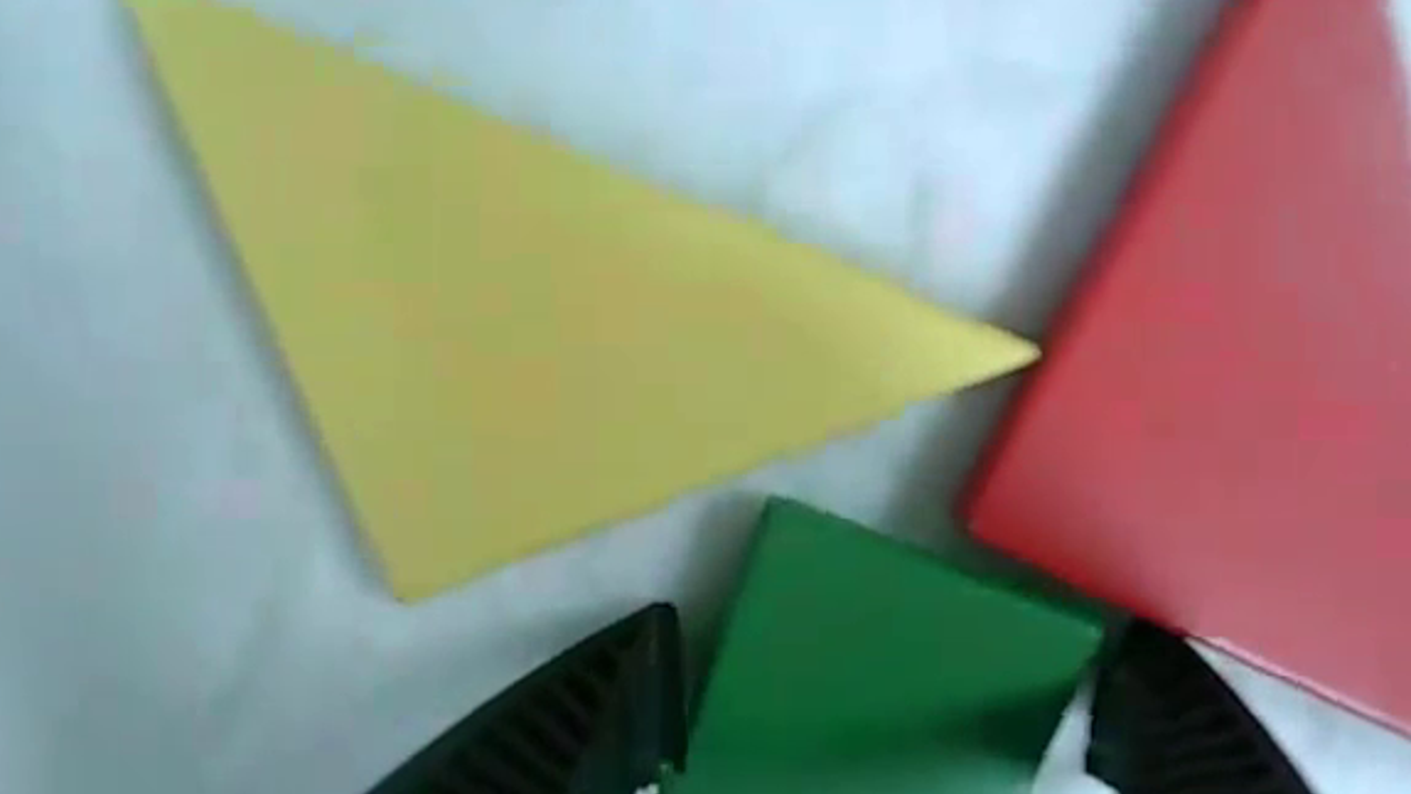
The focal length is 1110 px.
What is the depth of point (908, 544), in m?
0.119
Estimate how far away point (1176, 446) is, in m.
0.116
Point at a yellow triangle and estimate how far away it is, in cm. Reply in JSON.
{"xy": [537, 357], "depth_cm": 12.2}
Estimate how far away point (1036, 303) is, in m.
0.121
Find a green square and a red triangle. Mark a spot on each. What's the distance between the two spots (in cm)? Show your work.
Green square: at (871, 738), depth ≈ 11.8 cm
Red triangle: at (1274, 357), depth ≈ 11.4 cm
Gap in the image plane ≈ 5.6 cm
Depth gap = 11.8 - 11.4 = 0.4 cm
Straight-line distance = √(gap in the image plane² + depth gap²) = √(5.6² + 0.4²) = 5.6 cm
